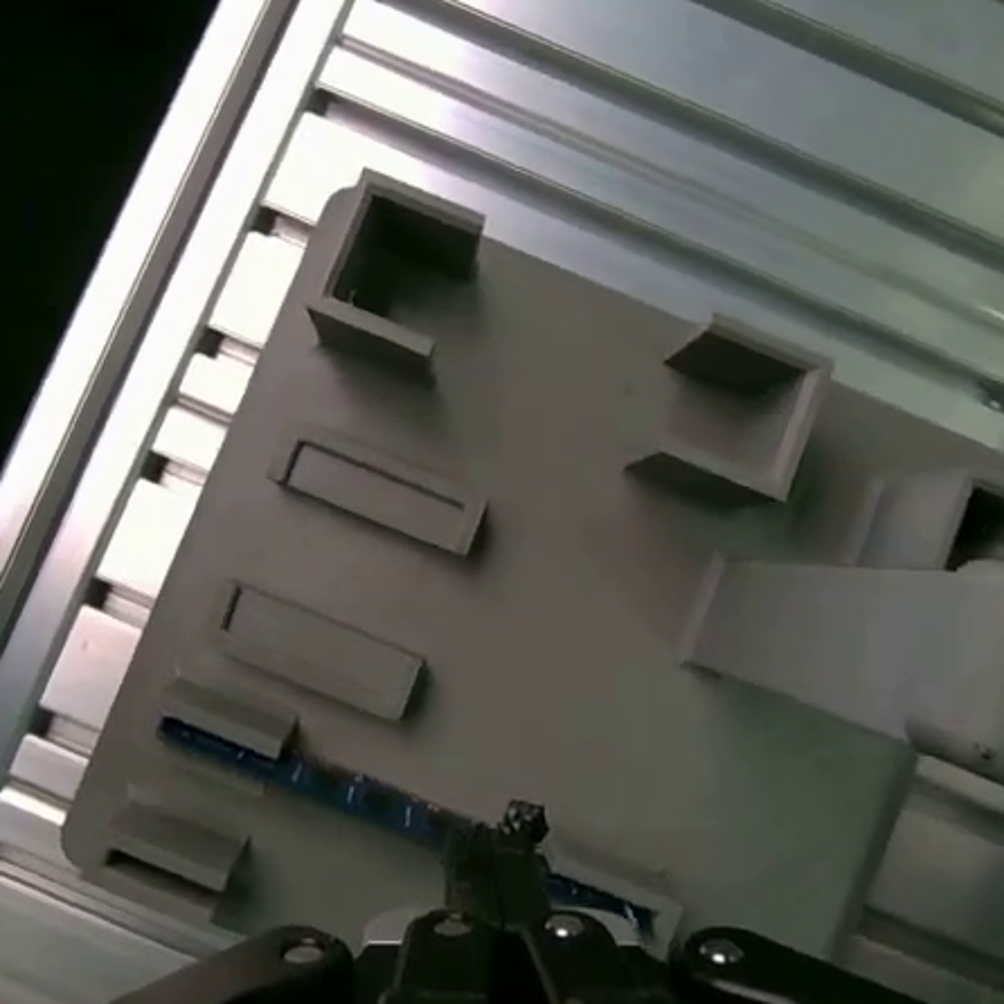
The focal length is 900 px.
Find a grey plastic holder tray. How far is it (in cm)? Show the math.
Pixel: (491, 473)
Edge pixels: (196, 511), (900, 800)
Apparent size = sqrt((900 - 196)^2 + (800 - 511)^2) = 761 px
True size: about 21.7 cm
Depth = focal length * true size / apparent size = 900 * 21.7 / 761 = 25.7 cm
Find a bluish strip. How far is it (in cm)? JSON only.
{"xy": [336, 789], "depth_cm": 23.1}
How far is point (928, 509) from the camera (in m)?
0.23
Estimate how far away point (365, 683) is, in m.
0.24
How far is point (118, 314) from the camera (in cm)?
25.9
